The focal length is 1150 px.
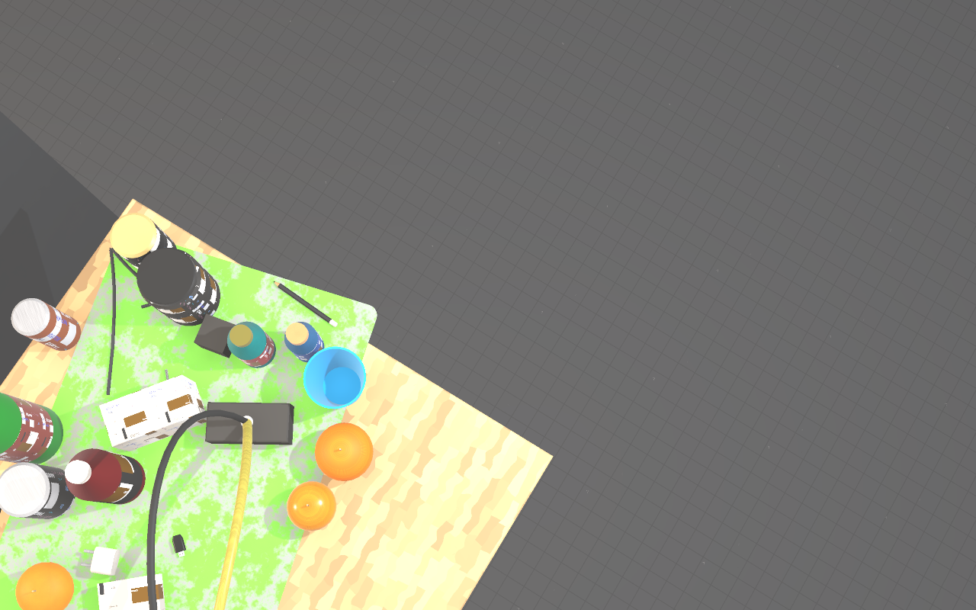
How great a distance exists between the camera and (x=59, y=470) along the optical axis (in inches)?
64.28

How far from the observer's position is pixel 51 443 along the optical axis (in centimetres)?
164.0

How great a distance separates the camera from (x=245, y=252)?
2.709m

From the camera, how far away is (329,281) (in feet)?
8.843

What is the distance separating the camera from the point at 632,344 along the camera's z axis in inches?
105.04

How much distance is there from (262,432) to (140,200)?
4.210ft

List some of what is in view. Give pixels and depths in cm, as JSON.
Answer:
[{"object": "can", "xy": [46, 324], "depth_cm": 157.9}, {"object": "bottle", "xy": [251, 345], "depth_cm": 159.7}]

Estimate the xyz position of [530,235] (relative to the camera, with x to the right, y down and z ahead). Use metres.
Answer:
(0.100, -0.163, 2.720)

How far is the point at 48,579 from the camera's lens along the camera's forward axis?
1.573m

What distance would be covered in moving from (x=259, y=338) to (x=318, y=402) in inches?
4.81

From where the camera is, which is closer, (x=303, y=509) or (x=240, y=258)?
(x=303, y=509)

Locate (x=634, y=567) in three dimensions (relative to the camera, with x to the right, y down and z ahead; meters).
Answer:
(0.326, 0.587, 2.564)

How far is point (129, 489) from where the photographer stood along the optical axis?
160.2 centimetres

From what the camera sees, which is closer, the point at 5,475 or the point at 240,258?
the point at 5,475

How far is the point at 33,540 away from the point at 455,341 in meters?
1.199

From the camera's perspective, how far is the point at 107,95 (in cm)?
278.8

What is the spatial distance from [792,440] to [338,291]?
110.3 cm

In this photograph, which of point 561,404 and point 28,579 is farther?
point 561,404
